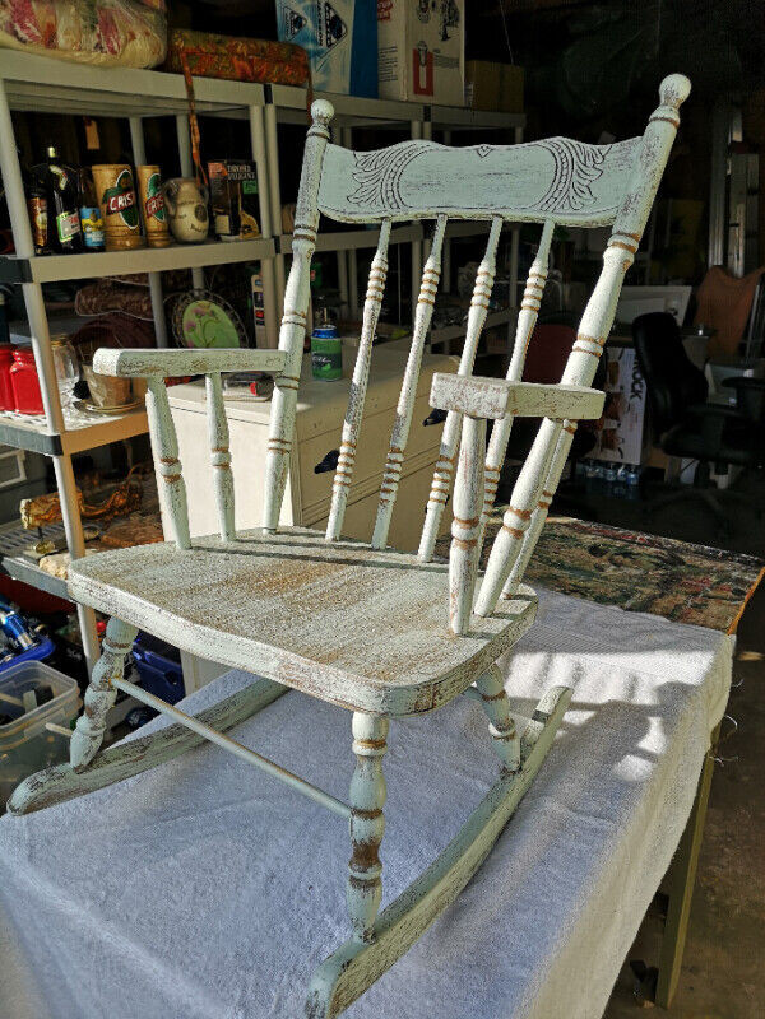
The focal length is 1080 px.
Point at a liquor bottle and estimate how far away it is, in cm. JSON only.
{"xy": [61, 204], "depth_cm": 234.0}
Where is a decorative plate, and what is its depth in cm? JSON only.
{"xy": [207, 321], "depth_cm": 282.1}
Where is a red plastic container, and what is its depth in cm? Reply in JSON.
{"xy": [26, 382], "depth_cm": 248.3}
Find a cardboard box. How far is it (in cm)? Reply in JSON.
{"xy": [622, 409], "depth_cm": 441.4}
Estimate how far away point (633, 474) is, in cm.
444.6
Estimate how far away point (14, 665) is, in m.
2.530
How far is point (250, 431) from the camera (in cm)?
237.5
